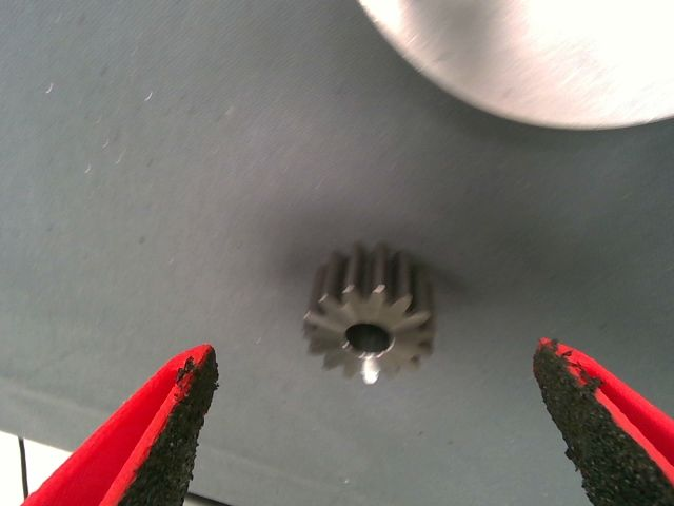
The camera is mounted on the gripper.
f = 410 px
Query: How wide is the smaller gear, so I know how far to open the claw in millimeters? Digits only.
Result: 39
Query: distance camera the silver plate
Give it in millimeters. Digits only.
Result: 92
